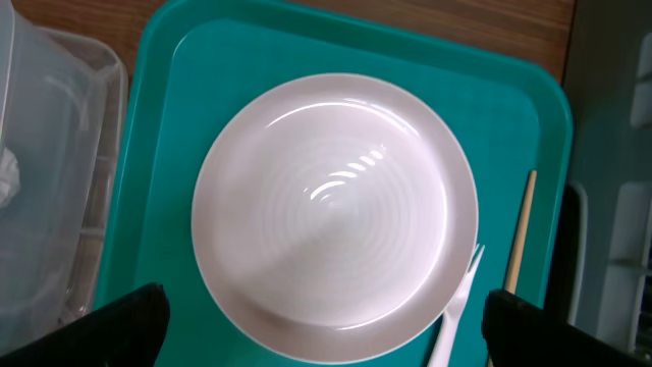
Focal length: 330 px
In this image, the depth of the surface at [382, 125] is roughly 22.7 cm.
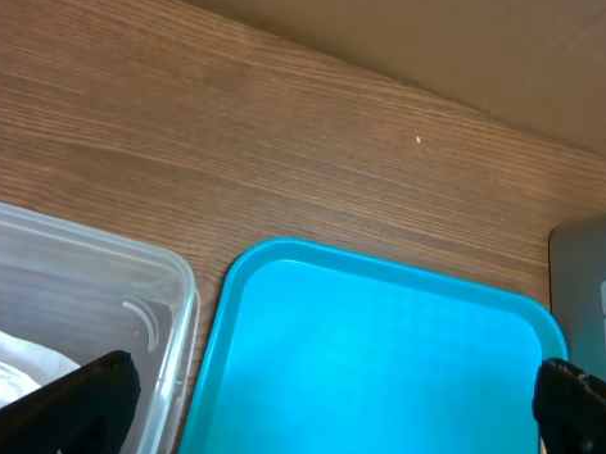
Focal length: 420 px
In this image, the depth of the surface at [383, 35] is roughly 38.5 cm.
